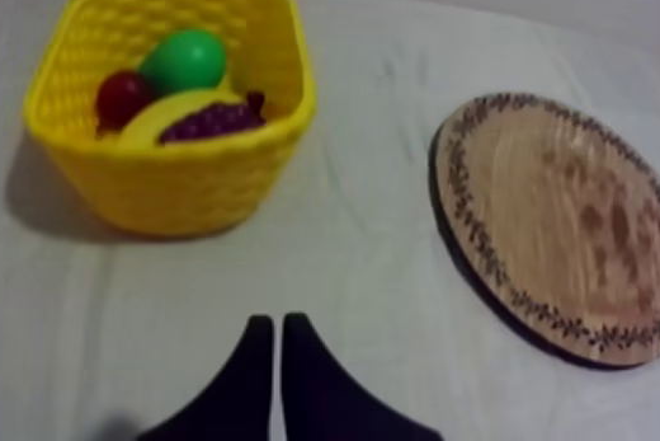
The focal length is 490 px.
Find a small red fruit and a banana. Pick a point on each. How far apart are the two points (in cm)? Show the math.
Small red fruit: pixel (122, 94), depth ≈ 38.4 cm
Banana: pixel (173, 107), depth ≈ 35.4 cm
Difference in the image plane ≈ 5.2 cm
Depth difference = 38.4 - 35.4 = 3.0 cm
Total distance = √(difference in the image plane² + depth difference²) = √(5.2² + 3.0²) = 6.0 cm
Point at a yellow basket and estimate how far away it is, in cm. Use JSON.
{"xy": [184, 186], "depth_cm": 29.3}
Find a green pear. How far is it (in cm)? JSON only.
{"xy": [184, 57], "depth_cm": 39.5}
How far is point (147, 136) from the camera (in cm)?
33.8
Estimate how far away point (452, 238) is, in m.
0.367
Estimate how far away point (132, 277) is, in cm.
33.8
